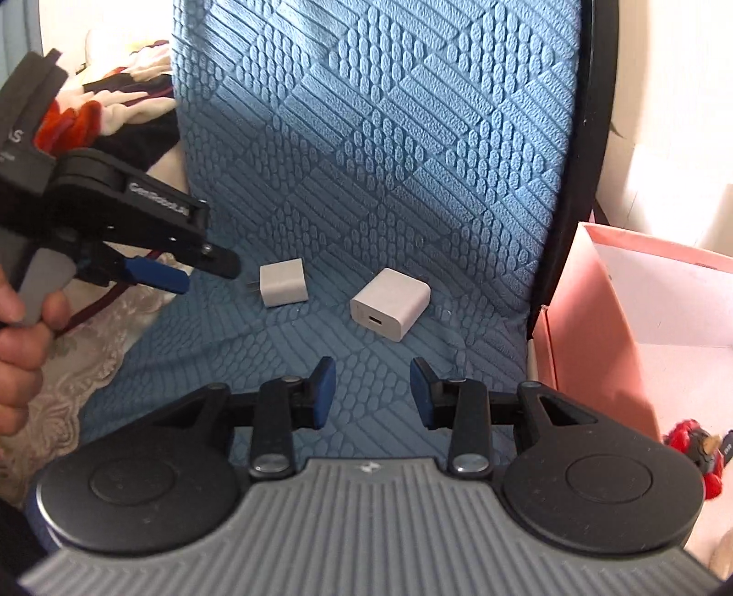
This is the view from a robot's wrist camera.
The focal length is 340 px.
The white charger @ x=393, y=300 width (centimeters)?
around 4.9 centimeters
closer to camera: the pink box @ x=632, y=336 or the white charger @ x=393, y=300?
the pink box
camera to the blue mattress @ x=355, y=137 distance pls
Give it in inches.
around 9.5 inches
